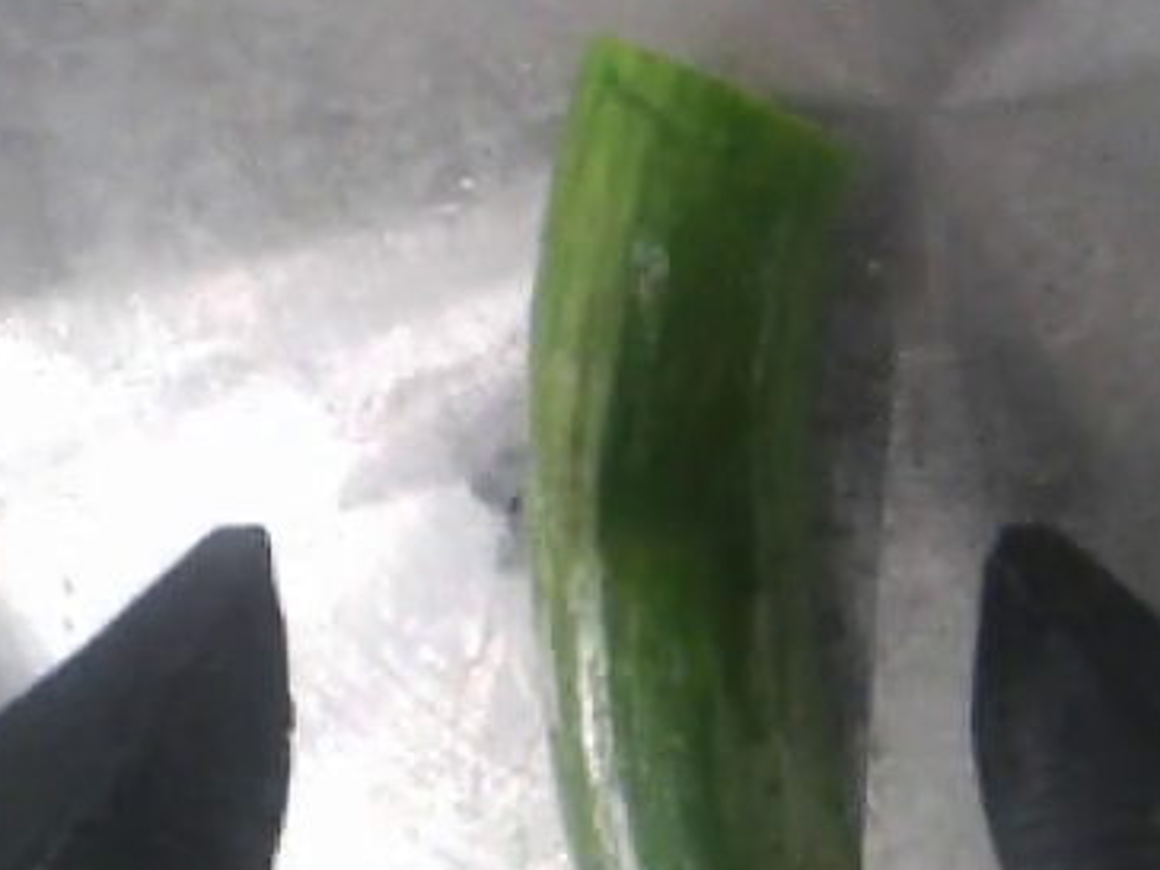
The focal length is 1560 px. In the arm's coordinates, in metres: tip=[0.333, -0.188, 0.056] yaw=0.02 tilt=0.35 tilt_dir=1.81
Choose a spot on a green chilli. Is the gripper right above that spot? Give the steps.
Green chilli: at (696, 549)
Spot straight below the gripper: (638, 628)
Offset right in the picture ≈ 0.004 m
Offset up in the picture ≈ 0.006 m
Picture right, in the arm's axes = (cos(yaw), sin(yaw)) = (cos(0.02), sin(0.02)) = (1.000, 0.020)
Picture up, in the arm's axes = (-sin(yaw), cos(yaw)) = (-0.020, 1.000)
Move = offset right · picture right + offset up · picture up = 0.004 · (1.000, 0.020) + 0.006 · (-0.020, 1.000) = (0.004, 0.006) m
Target = tip + move = (0.333, -0.188) + (0.004, 0.006) = (0.337, -0.182) m
Length of the move = √(0.004² + 0.006²) = 0.007 m
Lined up (within 0.02 m)? 0.007 < 0.02, so yes
